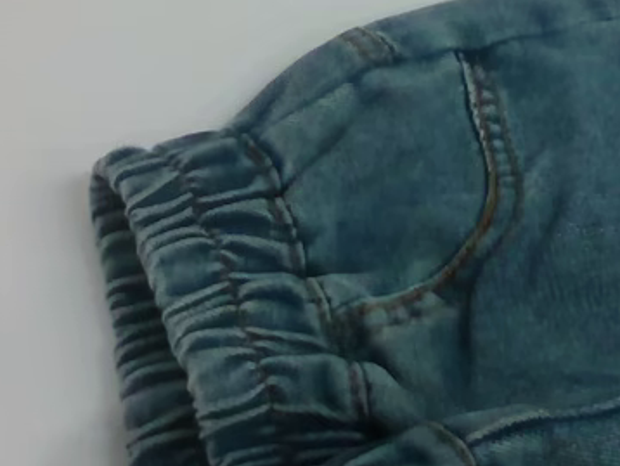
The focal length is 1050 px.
[request] From this vantage point, how far off is point (293,350)?
(1) 0.263 metres
(2) 0.089 metres
(3) 0.153 metres
[reply] 1
[request] i need the depth for point (297,146)
(1) 0.647 metres
(2) 0.443 metres
(3) 0.303 metres
(4) 0.945 metres
[reply] 3
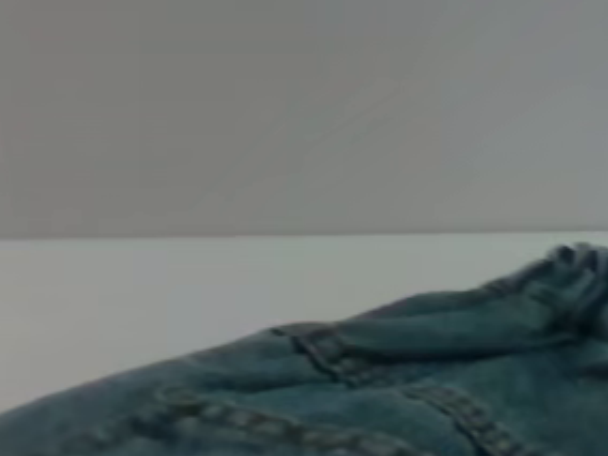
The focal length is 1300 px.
[request] From this vantage point, how far off is point (213,281)?
(1) 0.431 metres
(2) 0.217 metres
(3) 0.154 metres
(4) 0.305 metres
[reply] 1
[request] i need the depth for point (213,50)
(1) 0.440 metres
(2) 0.061 metres
(3) 0.118 metres
(4) 0.228 metres
[reply] 1
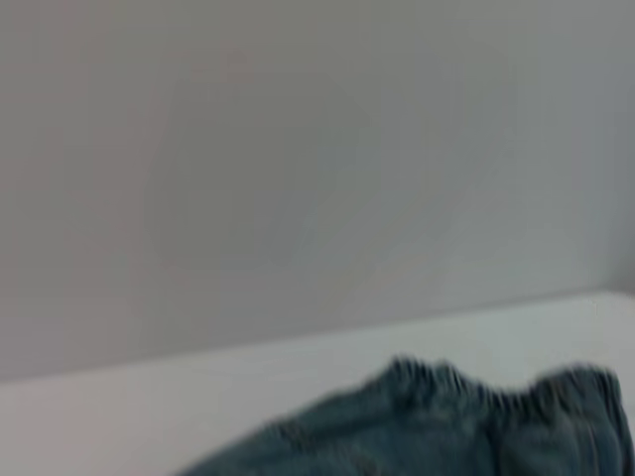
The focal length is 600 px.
[request] From this vantage point, how far off is point (462,462)?
(1) 0.318 metres
(2) 0.157 metres
(3) 0.645 metres
[reply] 1
[request] i need the depth for point (262,389)
(1) 0.442 metres
(2) 0.772 metres
[reply] 1
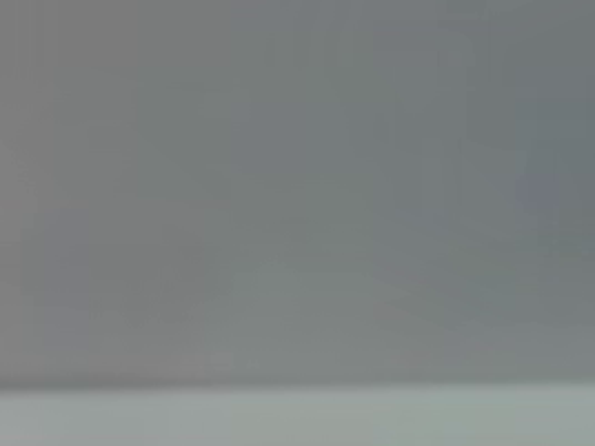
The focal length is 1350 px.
[request] From this vantage point, how far off is point (76,351)?
(1) 3.293 metres
(2) 1.646 metres
(3) 0.823 metres
(4) 0.411 metres
[reply] 4
[request] i need the depth for point (567,356)
(1) 0.116 metres
(2) 0.456 metres
(3) 0.230 metres
(4) 0.058 metres
[reply] 2
